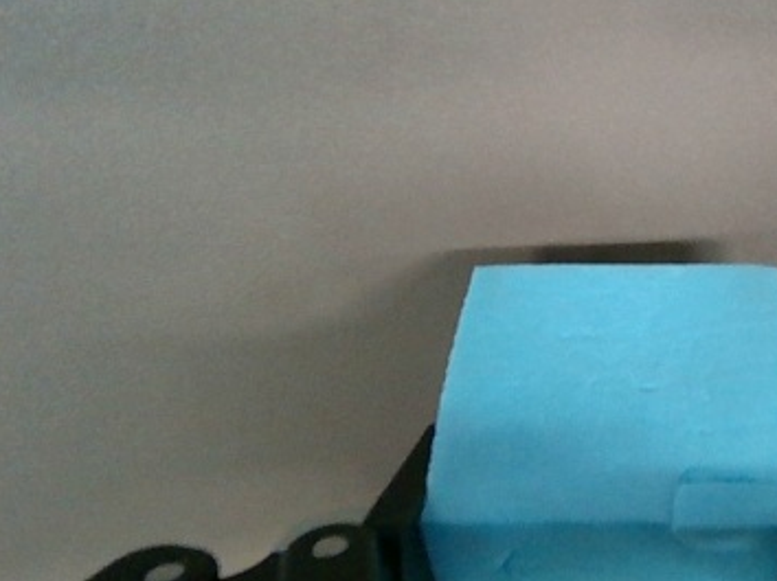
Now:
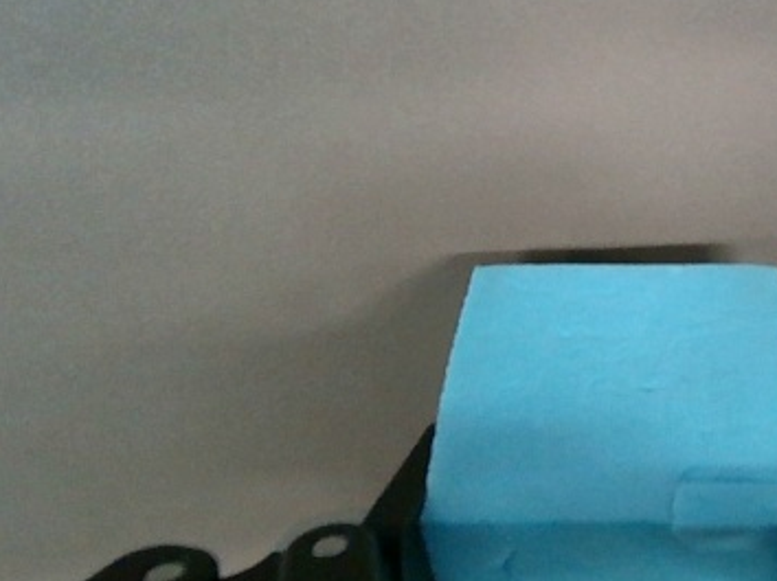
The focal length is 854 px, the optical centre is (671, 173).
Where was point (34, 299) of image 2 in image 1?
[107, 348]
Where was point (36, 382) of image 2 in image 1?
[106, 426]
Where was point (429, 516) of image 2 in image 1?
on the gripper
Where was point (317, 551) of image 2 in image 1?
on the gripper
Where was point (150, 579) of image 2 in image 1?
on the gripper
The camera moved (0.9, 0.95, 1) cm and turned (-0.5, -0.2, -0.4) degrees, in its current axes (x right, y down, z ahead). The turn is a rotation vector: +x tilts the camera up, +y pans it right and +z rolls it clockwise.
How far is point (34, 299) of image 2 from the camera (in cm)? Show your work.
Same point in image 1: (107, 348)
Lens distortion: too large to triangulate
Depth ≈ 16.8 cm
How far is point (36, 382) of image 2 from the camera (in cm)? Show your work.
Same point in image 1: (106, 426)
Lens distortion: too large to triangulate
Depth ≈ 17.4 cm
